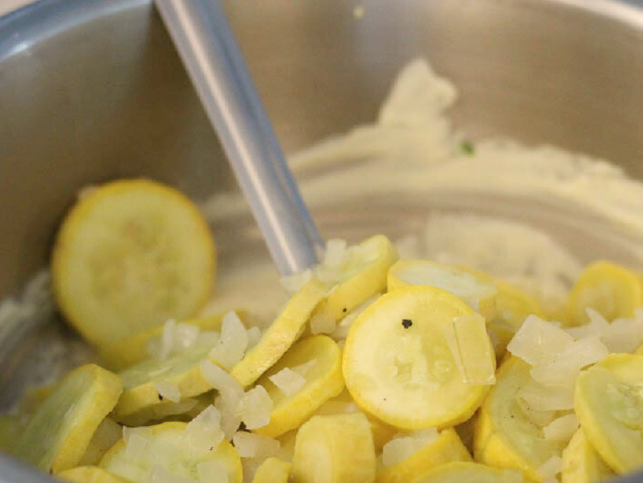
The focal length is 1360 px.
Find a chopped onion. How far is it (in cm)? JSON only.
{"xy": [570, 362], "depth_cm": 31.2}
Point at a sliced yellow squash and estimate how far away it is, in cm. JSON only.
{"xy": [131, 260], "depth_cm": 39.4}
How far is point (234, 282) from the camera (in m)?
0.415
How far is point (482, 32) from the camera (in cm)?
38.3
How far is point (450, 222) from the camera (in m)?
0.409
